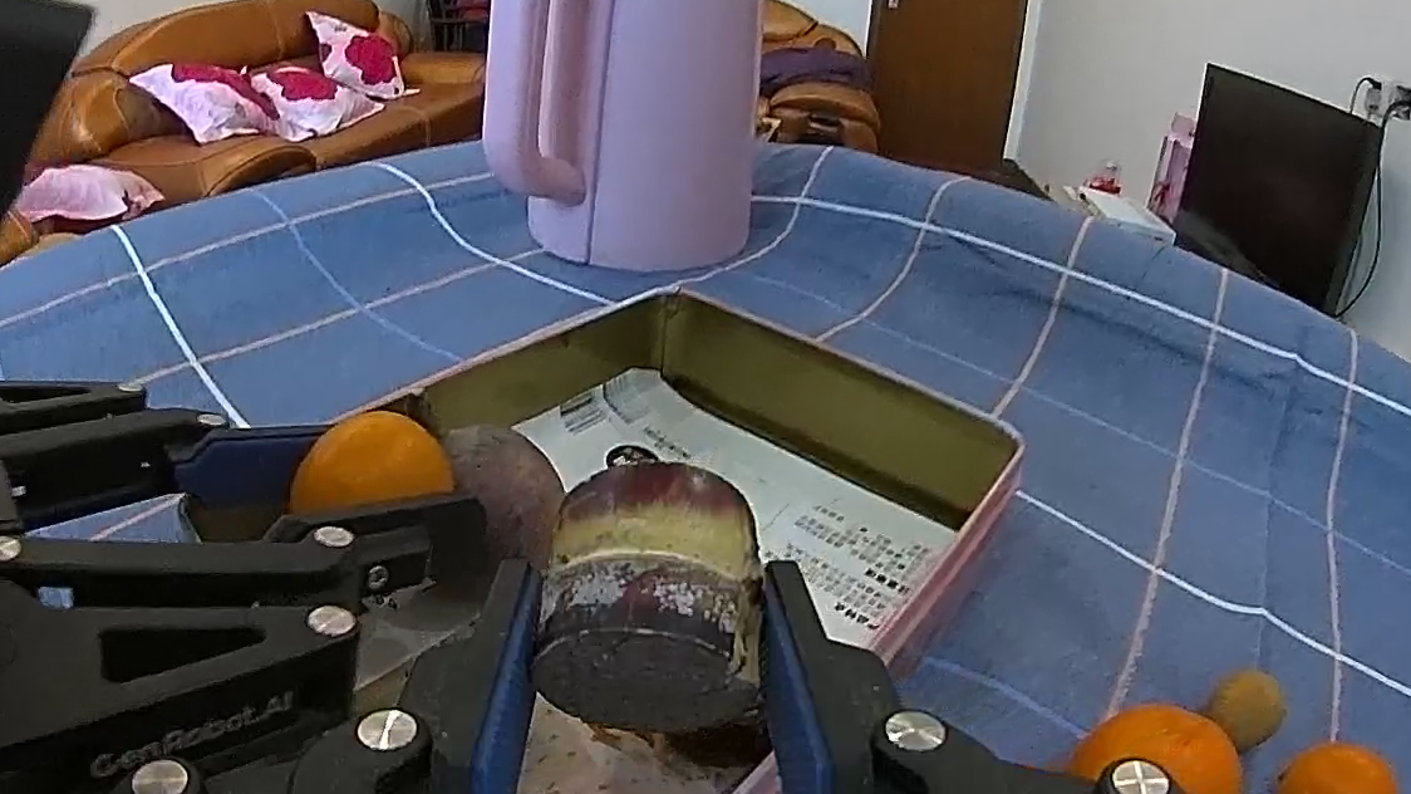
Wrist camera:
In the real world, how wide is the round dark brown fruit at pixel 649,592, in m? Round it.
0.03 metres or so.

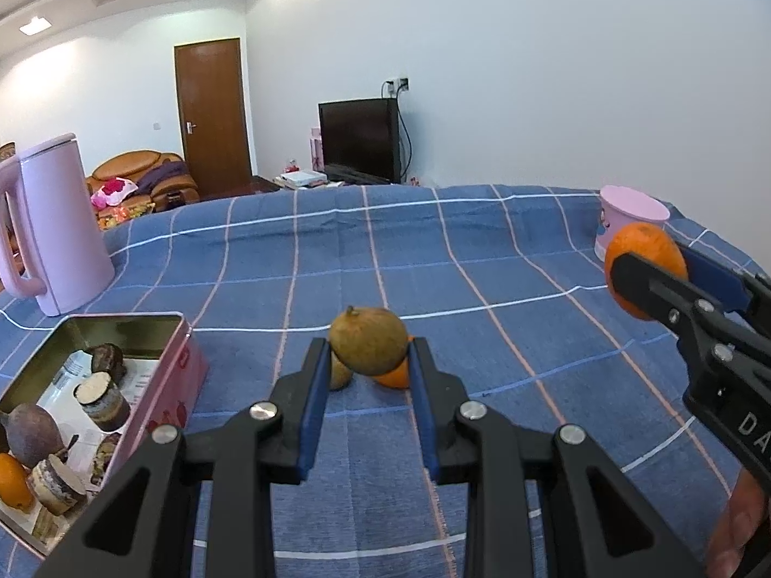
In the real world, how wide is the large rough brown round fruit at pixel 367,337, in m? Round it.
0.03 metres or so.

